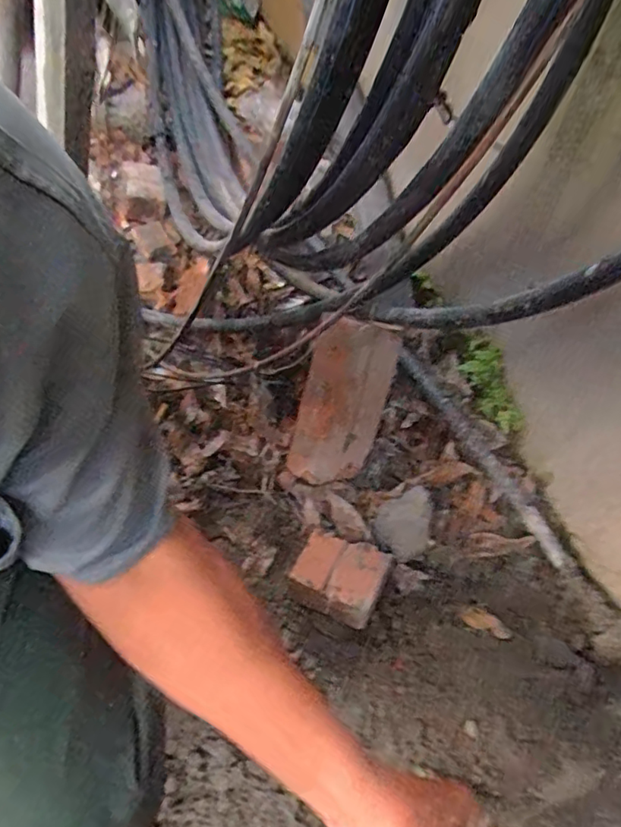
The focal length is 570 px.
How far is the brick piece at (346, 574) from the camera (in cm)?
63.3
